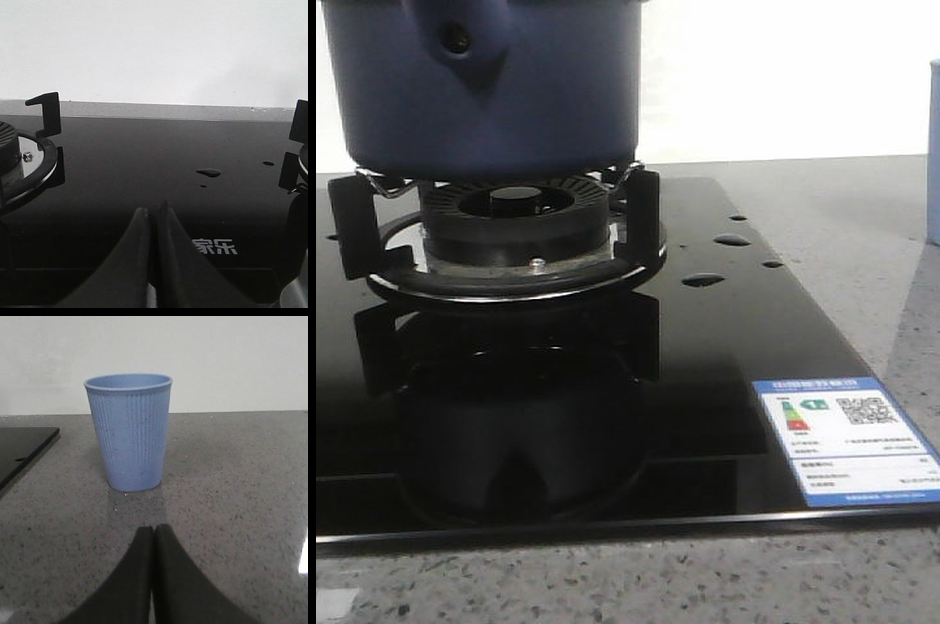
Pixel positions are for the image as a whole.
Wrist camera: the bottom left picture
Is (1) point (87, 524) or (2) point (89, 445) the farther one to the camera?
(2) point (89, 445)

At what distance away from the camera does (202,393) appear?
57.6 centimetres

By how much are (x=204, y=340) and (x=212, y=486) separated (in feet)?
1.042

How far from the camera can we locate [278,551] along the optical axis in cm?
23.6

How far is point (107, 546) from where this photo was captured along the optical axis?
0.803ft

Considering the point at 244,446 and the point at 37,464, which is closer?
the point at 37,464

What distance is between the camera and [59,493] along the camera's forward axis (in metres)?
0.319

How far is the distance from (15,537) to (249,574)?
181mm

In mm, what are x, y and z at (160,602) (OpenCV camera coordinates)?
(2, 36, 89)

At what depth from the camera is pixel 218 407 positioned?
590mm

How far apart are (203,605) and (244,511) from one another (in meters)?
0.228

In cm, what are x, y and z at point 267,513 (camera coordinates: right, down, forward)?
(10.0, 3.8, 28.1)

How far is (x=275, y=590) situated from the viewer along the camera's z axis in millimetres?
203

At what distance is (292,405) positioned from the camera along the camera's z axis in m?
0.583

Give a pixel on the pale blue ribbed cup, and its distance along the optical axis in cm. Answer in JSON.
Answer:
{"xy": [130, 431], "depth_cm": 26.9}

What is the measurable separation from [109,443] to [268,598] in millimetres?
174

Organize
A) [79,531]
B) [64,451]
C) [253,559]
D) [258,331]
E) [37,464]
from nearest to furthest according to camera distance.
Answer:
[253,559] < [79,531] < [37,464] < [64,451] < [258,331]

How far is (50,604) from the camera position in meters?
0.197
